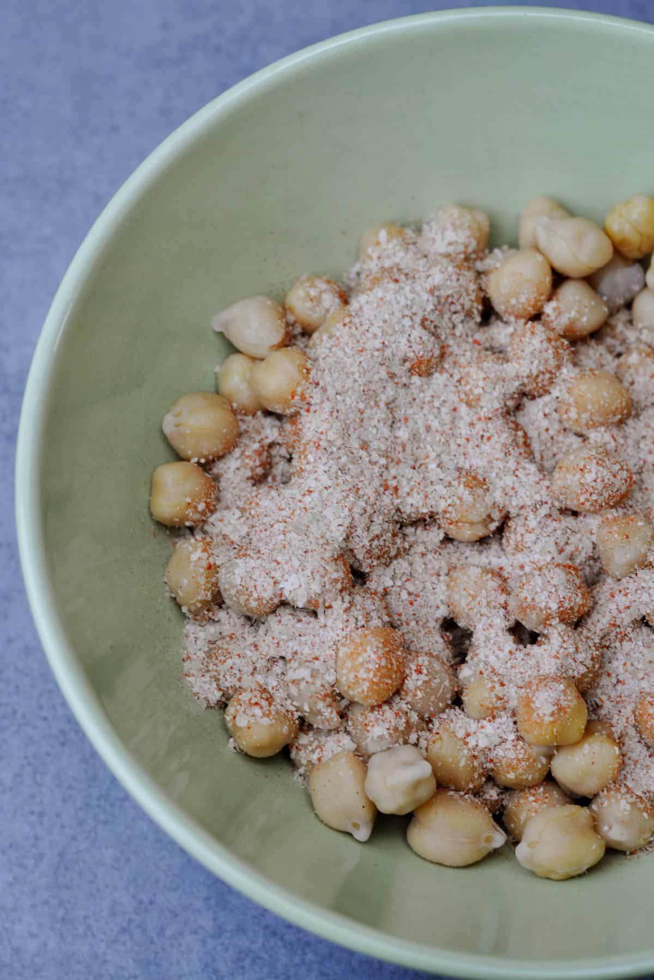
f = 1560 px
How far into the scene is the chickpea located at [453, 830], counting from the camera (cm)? Depth: 21.7 centimetres.
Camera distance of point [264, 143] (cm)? Looks like 23.9 centimetres.
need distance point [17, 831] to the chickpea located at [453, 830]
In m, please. It's about 0.083 metres.
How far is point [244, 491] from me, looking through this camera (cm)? Approximately 23.6 centimetres.
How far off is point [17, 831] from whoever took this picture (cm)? Maybe 26.1 centimetres.
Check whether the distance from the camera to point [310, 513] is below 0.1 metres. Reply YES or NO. NO
